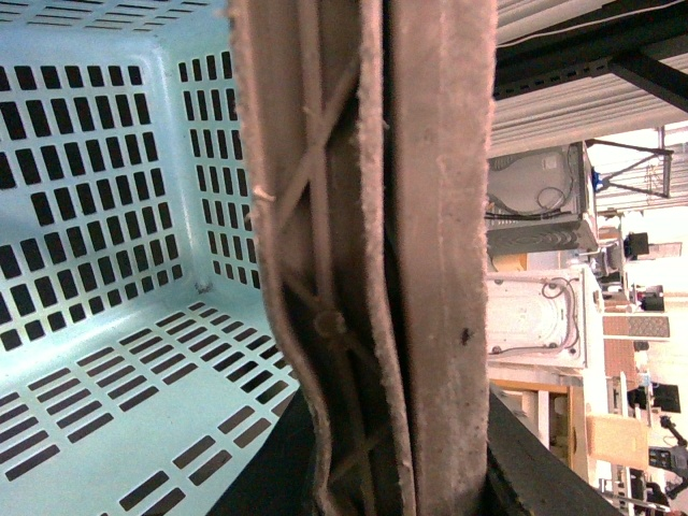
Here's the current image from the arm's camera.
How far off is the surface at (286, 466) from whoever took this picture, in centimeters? 7.5 cm
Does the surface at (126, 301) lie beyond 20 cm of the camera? yes
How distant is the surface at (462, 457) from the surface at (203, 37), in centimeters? 29.7 cm
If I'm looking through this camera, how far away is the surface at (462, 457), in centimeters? 7.0 cm
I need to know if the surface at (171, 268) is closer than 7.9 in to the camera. no
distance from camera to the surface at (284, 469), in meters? 0.075 m
